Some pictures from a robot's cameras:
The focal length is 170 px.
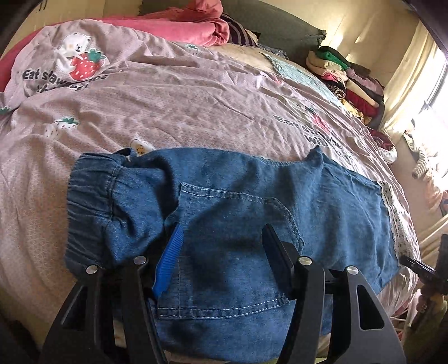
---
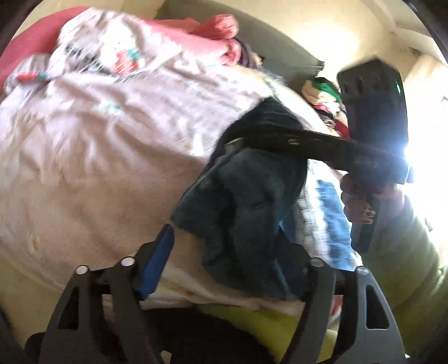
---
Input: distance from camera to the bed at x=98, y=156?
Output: approx. 147 millimetres
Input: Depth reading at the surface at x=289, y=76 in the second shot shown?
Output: approx. 1669 millimetres
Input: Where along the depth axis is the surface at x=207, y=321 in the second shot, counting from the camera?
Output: approx. 116 millimetres
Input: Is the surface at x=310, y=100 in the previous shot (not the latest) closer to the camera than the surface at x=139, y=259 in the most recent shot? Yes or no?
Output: no
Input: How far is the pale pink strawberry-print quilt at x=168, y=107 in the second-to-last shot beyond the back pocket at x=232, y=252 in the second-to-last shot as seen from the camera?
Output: approx. 105 millimetres
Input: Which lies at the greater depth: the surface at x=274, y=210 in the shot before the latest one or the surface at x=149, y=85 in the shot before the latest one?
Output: the surface at x=149, y=85 in the shot before the latest one
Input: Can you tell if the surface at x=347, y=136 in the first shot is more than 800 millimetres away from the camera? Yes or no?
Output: no
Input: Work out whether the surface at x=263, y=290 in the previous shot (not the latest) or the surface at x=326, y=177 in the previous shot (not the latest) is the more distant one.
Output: the surface at x=326, y=177 in the previous shot (not the latest)
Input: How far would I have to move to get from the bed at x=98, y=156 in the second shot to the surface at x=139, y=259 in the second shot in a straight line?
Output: approx. 135 millimetres
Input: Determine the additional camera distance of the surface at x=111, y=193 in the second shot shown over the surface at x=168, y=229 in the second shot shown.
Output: approx. 35 millimetres
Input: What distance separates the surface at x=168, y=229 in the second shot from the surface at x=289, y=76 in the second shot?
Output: approx. 2230 millimetres
